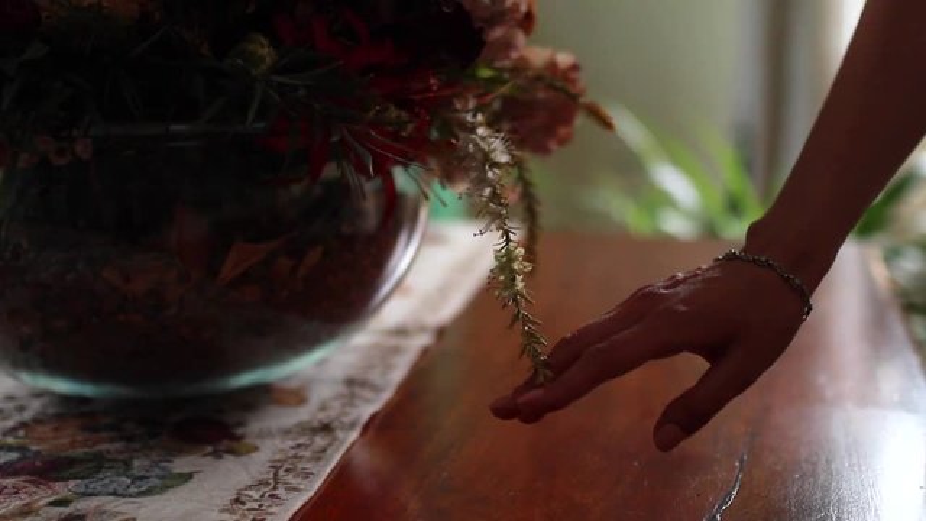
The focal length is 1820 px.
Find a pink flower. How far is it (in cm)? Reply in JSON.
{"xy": [544, 102], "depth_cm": 121.4}
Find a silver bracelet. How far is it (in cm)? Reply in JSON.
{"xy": [777, 271], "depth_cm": 94.7}
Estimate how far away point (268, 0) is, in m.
1.02
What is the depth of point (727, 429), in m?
1.12
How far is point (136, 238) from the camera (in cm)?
104.7
